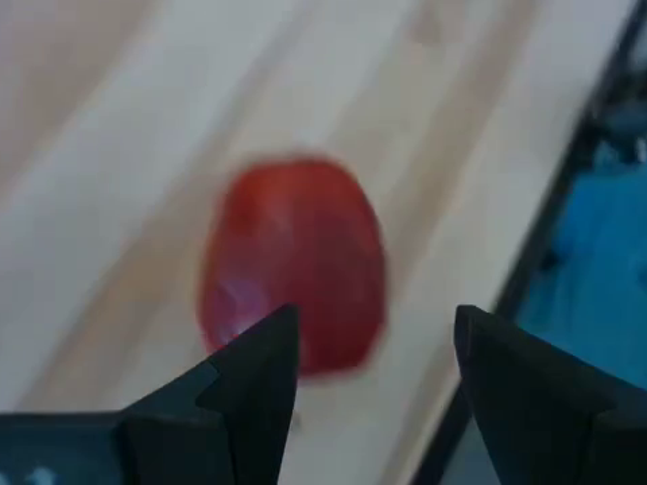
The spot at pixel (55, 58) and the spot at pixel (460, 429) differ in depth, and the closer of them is the spot at pixel (55, 58).
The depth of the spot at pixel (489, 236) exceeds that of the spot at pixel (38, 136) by 8.5 centimeters.
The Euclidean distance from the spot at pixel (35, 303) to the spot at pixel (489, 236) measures 21.9 centimeters.
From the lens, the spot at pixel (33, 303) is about 16.1 centimeters away.
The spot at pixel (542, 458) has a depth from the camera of 6.7 centimeters.
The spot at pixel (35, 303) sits 16.1 centimeters from the camera.
